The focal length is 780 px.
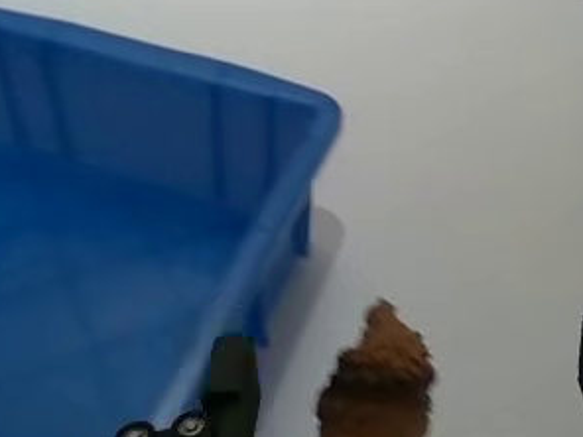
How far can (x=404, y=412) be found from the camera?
0.23m

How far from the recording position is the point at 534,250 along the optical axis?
34.8cm

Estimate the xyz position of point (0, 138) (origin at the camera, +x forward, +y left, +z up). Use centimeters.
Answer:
(37.2, 13.1, 3.7)

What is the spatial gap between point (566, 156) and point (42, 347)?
0.26 metres

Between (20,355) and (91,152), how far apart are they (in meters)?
0.10

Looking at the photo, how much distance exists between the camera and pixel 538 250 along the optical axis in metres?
0.35

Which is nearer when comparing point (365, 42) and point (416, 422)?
point (416, 422)

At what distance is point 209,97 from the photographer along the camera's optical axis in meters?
0.31

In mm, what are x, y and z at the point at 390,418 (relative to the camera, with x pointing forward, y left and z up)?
(226, -29, -57)

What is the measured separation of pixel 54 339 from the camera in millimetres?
308

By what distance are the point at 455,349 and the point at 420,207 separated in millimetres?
79

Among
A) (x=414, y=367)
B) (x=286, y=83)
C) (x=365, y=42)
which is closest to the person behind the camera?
(x=414, y=367)

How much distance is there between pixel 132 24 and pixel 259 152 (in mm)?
173

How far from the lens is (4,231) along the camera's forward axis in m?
0.34

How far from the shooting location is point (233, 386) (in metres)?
0.16

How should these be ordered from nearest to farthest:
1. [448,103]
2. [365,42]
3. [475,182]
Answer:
[475,182], [448,103], [365,42]

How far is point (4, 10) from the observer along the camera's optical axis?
1.086 feet

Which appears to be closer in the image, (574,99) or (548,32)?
(574,99)

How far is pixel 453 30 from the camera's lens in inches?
18.16

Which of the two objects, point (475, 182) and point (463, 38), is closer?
point (475, 182)

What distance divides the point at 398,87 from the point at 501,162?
0.07 m

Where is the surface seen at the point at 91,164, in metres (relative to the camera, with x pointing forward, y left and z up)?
(0.365, 0.089, 0.025)

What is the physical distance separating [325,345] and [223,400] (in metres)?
0.15
